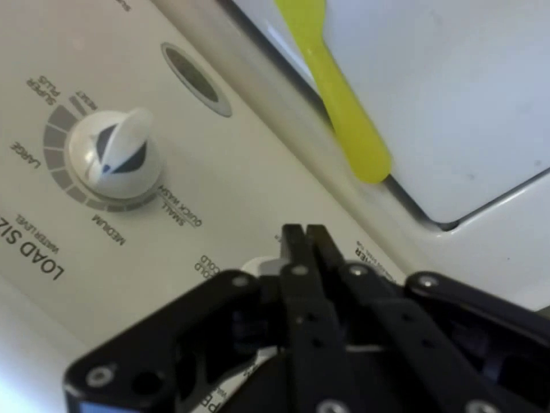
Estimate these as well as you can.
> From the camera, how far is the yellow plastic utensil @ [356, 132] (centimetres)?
Maybe 24.8 cm.
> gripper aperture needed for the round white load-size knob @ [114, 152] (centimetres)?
Approximately 3.7 cm.
